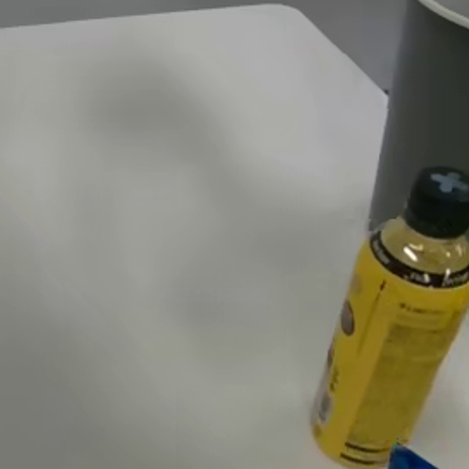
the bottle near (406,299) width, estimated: 2.3 inches.
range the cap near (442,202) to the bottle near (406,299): 2.1 inches.
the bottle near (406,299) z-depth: 13.4 inches.
